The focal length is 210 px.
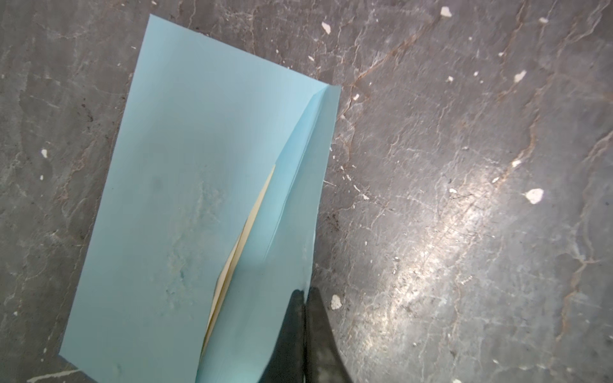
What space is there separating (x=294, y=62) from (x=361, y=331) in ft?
0.479

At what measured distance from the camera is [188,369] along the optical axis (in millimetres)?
131

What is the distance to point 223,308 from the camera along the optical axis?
125 mm

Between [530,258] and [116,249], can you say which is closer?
[530,258]

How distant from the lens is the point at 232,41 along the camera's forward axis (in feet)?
0.421

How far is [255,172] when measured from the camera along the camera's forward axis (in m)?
0.120

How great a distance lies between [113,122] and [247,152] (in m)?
0.100

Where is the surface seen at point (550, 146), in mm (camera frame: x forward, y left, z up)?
(104, -119, 16)

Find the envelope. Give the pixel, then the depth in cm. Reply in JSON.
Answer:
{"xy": [186, 186], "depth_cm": 12.6}

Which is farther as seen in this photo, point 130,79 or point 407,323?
point 130,79

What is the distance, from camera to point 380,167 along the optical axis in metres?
0.116

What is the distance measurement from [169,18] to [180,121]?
6.5cm

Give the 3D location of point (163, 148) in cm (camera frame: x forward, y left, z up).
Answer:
(12.9, 8.6, 1.8)

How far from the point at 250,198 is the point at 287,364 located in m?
0.077

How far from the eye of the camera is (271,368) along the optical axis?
2.38 inches

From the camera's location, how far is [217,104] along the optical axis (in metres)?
0.123

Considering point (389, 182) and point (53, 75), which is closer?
point (389, 182)

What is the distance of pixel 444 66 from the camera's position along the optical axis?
111 mm
